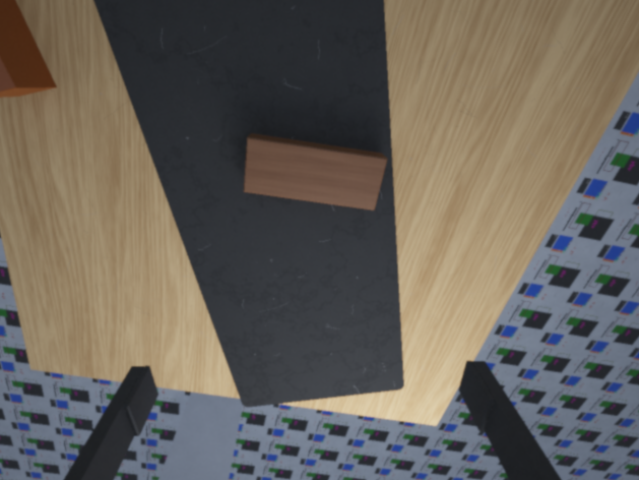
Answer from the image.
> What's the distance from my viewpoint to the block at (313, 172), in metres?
It's roughly 0.270 metres from the lens.
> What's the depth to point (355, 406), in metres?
The depth is 0.434 metres.
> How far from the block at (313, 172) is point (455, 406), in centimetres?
Estimated: 196.4 centimetres.
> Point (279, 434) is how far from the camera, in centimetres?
Roughly 187.4 centimetres.
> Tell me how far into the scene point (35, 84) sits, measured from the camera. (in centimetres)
Around 23.5 centimetres.
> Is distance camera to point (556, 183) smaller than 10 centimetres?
No
